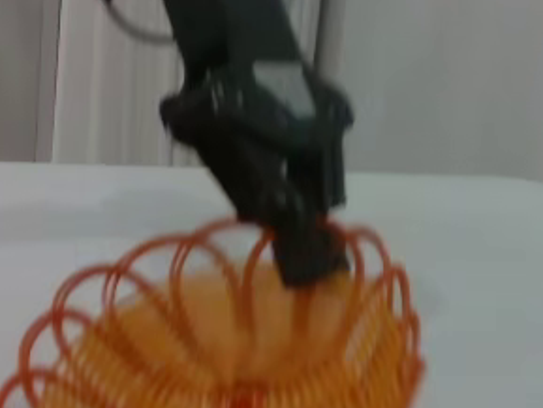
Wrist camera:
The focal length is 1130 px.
As the crow flies, the surface at [468, 209] to the surface at [374, 140] is 21.1 inches.
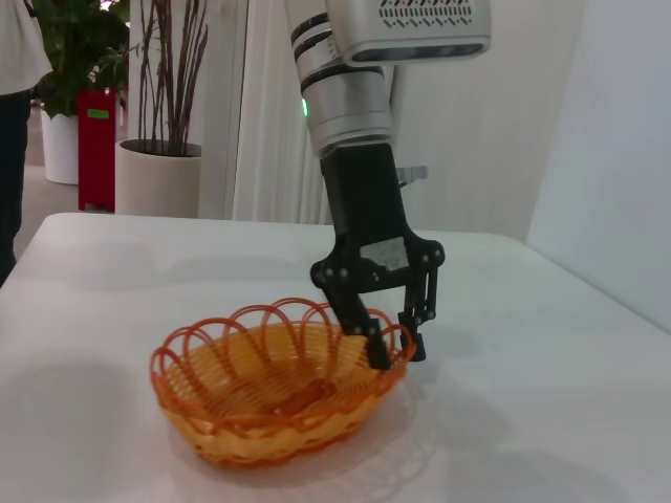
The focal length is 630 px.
As the crow flies, the surface at [467, 266] to the surface at [98, 379] is 17.2 inches.
